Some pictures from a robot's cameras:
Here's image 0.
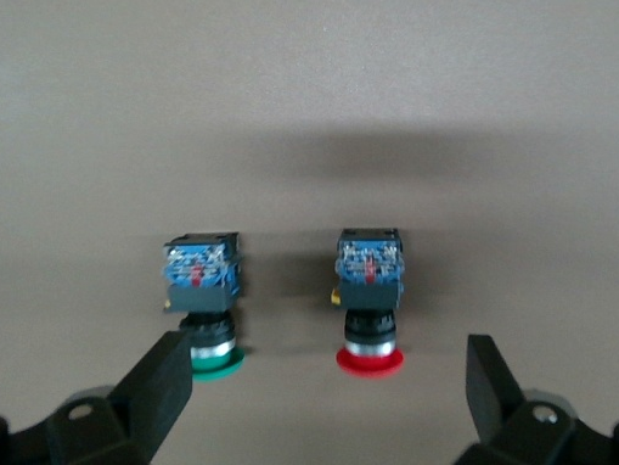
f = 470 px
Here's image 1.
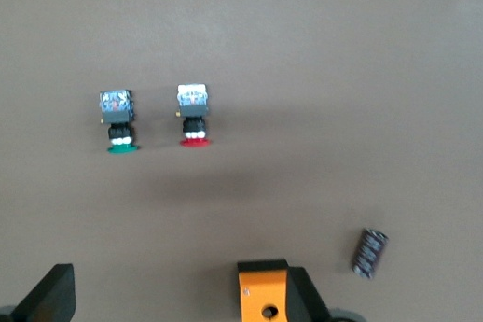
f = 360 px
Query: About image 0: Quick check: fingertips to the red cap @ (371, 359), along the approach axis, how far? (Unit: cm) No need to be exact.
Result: 9
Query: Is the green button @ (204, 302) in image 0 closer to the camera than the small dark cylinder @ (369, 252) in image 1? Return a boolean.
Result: true
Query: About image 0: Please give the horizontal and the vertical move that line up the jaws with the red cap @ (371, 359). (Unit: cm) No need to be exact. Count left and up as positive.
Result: -2, -5
